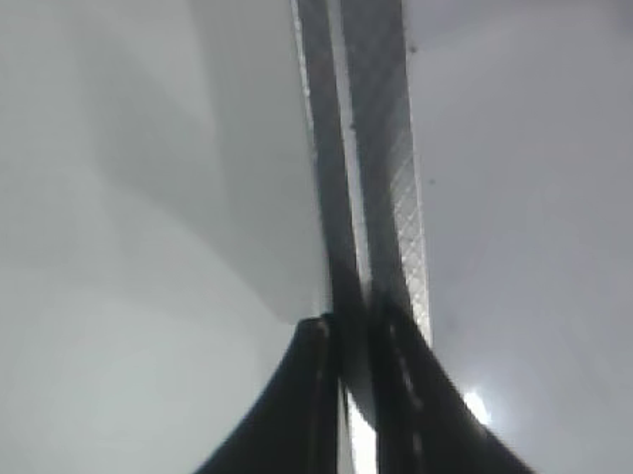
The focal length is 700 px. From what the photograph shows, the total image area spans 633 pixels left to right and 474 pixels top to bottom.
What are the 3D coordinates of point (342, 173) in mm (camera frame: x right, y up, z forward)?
(4, 10, 107)

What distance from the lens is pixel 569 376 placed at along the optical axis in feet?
0.42

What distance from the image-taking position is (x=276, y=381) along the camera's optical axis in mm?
97

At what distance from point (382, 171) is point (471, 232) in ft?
0.06

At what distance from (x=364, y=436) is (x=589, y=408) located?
0.04m

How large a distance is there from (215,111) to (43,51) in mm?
27

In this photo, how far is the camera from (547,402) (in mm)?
129

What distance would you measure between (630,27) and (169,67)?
0.223ft

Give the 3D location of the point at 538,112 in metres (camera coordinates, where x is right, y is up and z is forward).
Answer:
(0.034, 0.019, 0.105)

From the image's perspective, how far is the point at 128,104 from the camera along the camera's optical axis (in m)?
0.11

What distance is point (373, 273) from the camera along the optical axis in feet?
0.38

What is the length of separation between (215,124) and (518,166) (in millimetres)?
48

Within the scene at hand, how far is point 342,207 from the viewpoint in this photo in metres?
0.11

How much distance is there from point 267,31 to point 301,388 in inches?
1.96

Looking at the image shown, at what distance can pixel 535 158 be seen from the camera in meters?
0.11

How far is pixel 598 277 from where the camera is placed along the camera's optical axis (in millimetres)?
118

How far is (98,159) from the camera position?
11.3 cm

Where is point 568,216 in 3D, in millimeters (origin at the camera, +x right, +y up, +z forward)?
(41, 3, 113)
